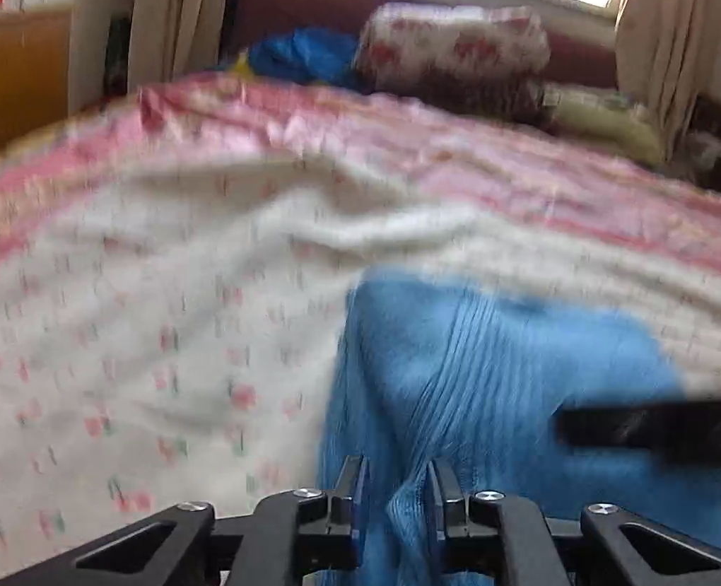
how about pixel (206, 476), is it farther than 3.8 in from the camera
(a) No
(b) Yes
(b) Yes
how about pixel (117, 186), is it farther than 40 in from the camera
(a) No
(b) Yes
(a) No
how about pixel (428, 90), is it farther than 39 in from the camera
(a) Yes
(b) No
(a) Yes
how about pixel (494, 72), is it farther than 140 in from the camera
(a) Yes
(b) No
(b) No
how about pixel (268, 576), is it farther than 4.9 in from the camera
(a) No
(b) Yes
(a) No
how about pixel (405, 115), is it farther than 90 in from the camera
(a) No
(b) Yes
(a) No
